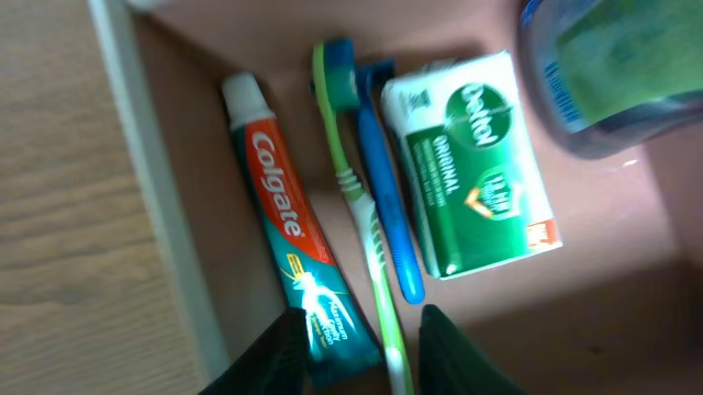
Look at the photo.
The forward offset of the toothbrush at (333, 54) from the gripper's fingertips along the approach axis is 9.2 centimetres.
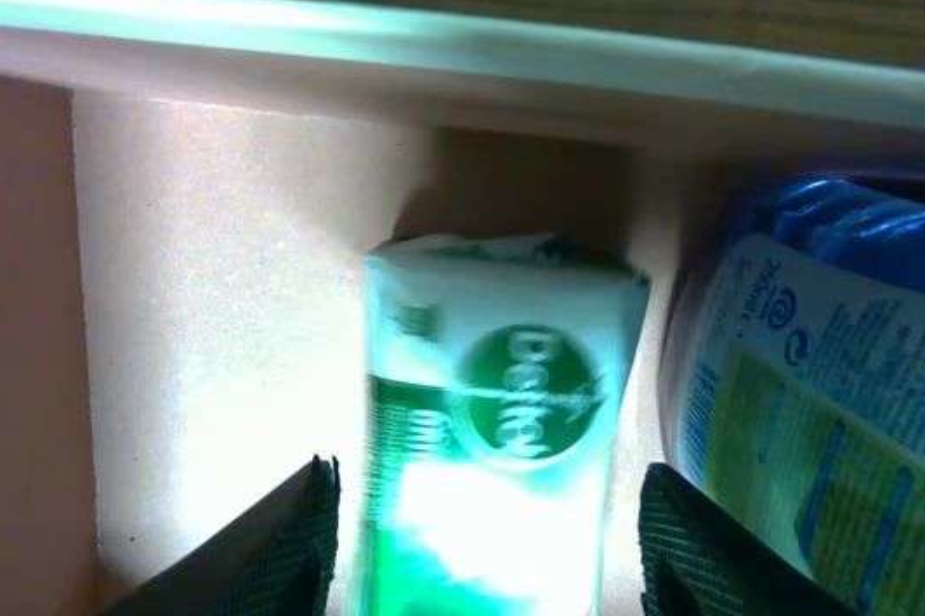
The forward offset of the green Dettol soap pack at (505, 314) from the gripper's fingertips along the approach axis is 2.5 centimetres.
